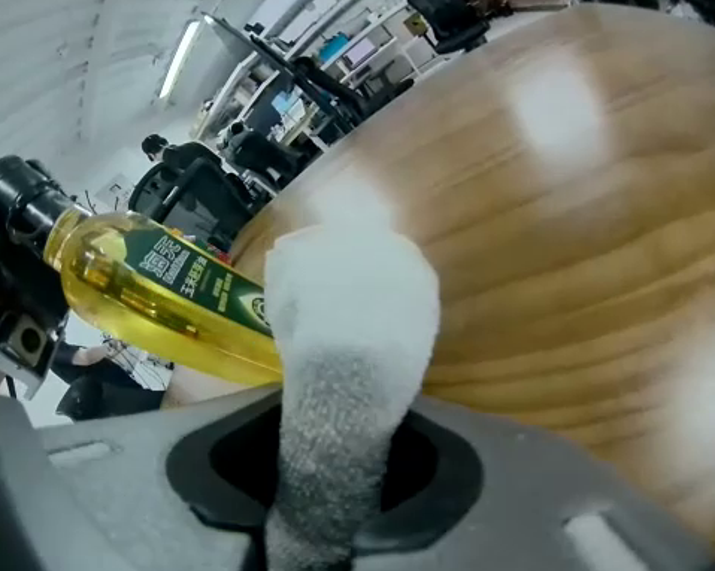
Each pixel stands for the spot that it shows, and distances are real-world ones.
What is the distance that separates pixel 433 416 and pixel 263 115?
3.245m

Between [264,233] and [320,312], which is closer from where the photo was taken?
[320,312]

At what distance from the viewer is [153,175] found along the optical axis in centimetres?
63.0

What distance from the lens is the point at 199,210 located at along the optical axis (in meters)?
0.821

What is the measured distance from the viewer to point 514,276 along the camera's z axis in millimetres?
94

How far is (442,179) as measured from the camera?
0.505 ft

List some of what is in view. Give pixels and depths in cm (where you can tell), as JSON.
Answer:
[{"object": "cloth", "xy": [350, 322], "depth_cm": 6.6}, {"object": "oil bottle", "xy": [155, 286]}]

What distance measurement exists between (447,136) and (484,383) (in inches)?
7.83

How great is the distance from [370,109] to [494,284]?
6.331 feet

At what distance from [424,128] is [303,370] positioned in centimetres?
25.6

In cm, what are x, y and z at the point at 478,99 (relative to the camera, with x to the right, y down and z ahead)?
(12.5, -17.9, 16.9)

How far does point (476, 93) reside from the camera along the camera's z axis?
6.89 inches

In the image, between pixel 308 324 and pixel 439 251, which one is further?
pixel 439 251

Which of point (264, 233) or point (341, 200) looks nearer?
point (341, 200)

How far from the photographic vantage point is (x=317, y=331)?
6.6cm

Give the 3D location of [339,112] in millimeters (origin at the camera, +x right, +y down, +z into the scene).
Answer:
(-114, -1412, 1538)

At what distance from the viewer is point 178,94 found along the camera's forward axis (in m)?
2.188

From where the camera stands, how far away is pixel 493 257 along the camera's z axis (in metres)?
0.104
